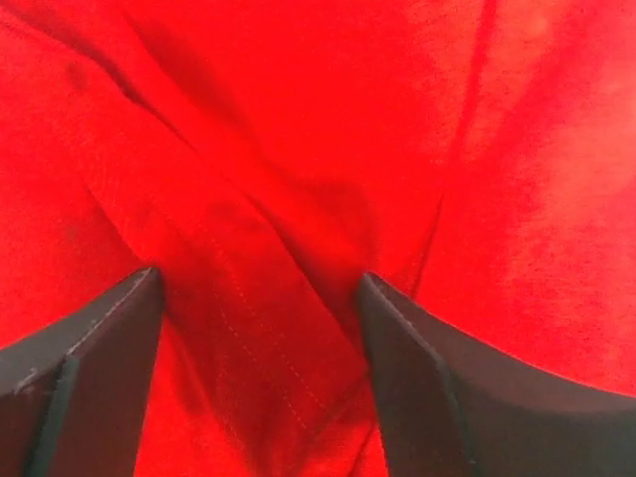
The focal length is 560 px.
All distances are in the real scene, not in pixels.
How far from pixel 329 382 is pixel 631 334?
0.265 ft

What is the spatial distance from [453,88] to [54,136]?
0.336 ft

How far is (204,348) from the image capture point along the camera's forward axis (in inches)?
6.00

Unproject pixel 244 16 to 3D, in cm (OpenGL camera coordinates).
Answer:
(-1.8, 5.4, -13.2)

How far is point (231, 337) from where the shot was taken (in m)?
0.149

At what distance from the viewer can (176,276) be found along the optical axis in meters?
0.146

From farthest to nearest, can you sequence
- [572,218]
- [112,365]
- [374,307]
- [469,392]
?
[572,218], [374,307], [112,365], [469,392]

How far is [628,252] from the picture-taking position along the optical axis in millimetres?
151

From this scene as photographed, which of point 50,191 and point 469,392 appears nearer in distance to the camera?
point 469,392

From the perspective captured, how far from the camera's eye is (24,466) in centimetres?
6.3

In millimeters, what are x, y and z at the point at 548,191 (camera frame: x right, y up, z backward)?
(58, 12, -145)

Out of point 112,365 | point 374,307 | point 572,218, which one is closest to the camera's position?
point 112,365

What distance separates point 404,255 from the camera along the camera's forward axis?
15.1cm

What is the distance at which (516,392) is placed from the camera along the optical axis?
0.239ft

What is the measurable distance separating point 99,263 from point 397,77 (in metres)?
0.093

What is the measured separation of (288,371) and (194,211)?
0.163 ft

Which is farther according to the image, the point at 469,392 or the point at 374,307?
the point at 374,307

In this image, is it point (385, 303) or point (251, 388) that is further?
point (251, 388)

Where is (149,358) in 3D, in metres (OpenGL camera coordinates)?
(-0.040, -0.029, -0.130)

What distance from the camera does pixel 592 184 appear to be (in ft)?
0.479

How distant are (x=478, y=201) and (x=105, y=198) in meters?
0.096

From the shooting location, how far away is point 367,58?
0.447ft

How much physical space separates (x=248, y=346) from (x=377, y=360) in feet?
0.133
